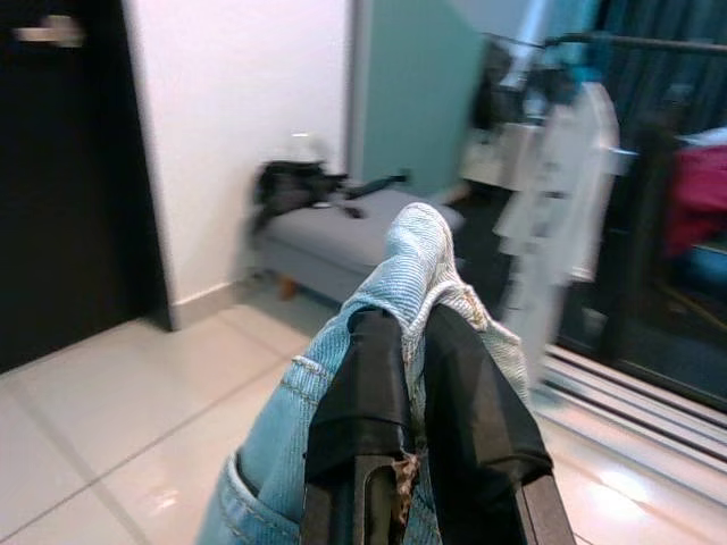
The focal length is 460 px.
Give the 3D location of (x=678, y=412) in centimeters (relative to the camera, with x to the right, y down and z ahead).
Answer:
(80.4, 37.9, 117.0)

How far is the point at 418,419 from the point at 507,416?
0.81 inches

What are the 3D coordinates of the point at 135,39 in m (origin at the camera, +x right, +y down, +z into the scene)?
(-0.473, -0.469, 0.967)

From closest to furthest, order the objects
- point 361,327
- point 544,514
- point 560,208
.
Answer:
point 544,514 < point 361,327 < point 560,208

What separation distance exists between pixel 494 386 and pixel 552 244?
832mm

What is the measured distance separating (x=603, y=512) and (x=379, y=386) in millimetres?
1076

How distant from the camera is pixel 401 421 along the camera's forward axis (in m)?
0.066

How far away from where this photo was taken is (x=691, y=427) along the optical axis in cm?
113.0

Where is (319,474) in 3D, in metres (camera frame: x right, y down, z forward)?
(-0.006, 0.029, 0.064)

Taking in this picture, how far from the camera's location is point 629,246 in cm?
77.1

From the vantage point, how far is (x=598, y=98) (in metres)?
0.797

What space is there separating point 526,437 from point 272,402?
2.53 inches

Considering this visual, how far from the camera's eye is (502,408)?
0.228 feet

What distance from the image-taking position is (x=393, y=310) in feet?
0.300

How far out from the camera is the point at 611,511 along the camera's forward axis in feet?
2.999

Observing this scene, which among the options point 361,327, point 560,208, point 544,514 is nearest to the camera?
point 544,514

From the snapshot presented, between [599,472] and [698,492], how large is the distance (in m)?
0.194

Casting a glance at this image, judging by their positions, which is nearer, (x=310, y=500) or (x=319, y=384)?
(x=310, y=500)

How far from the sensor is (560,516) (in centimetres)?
6.1

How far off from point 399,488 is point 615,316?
2.748 ft

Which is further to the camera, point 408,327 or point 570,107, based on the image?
point 570,107

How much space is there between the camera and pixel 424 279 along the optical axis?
10.2 centimetres
